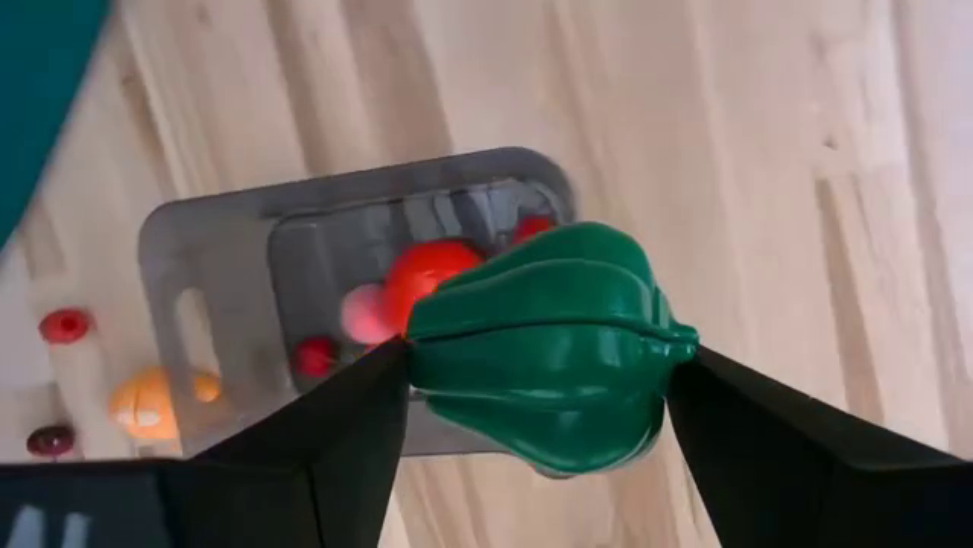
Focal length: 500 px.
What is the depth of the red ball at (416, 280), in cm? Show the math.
True size ≈ 5.3 cm
Edges: (383, 310), (459, 242)
Size in the image = √((459 - 383)² + (310 - 242)²) = 102 px
Depth = focal length · true size / size in the image = 500 · 5.3 / 102 = 26.0 cm
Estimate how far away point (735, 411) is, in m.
0.078
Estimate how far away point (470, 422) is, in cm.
10.0
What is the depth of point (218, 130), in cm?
29.2
